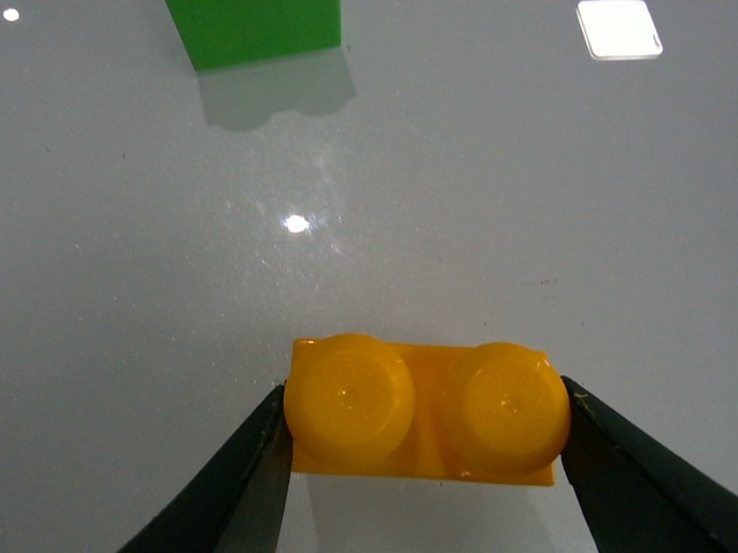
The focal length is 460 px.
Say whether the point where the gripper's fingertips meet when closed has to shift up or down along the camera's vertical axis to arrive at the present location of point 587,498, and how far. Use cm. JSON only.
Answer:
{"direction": "down", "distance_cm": 1.9}

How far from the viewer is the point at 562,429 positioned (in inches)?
3.54

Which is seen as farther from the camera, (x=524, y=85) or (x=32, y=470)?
(x=524, y=85)

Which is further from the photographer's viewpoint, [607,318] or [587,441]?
[607,318]

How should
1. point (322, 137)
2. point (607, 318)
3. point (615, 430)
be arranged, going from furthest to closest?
point (322, 137)
point (607, 318)
point (615, 430)

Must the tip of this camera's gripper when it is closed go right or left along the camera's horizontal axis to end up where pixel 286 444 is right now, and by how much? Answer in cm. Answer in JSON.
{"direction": "left", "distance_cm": 2.5}

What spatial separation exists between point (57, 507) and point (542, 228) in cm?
18.4

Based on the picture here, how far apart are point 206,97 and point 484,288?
0.136 meters

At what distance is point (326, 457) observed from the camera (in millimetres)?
89

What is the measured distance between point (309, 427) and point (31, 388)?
113 mm

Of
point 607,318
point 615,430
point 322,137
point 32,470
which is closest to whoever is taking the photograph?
point 615,430

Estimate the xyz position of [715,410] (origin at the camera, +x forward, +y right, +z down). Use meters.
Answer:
(0.151, 0.115, 0.042)

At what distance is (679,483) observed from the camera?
0.068 metres

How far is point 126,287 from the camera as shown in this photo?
0.159 m

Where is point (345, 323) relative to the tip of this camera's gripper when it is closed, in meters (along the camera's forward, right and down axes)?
(0.055, -0.017, -0.008)

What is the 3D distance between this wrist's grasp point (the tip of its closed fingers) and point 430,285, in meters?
0.066

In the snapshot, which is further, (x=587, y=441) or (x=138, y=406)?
(x=138, y=406)

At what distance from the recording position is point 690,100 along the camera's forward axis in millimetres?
199

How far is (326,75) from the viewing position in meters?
0.195

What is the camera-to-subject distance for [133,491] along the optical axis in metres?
0.137

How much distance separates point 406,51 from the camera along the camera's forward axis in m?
0.202

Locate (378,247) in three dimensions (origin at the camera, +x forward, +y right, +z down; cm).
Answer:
(16.7, 0.4, -1.3)

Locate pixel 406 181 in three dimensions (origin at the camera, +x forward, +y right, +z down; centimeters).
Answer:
(17.8, 1.5, -3.9)

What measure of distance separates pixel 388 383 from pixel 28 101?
0.194m

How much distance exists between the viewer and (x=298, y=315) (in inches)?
6.19

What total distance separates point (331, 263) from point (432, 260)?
36mm

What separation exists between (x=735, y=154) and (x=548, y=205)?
0.087 metres
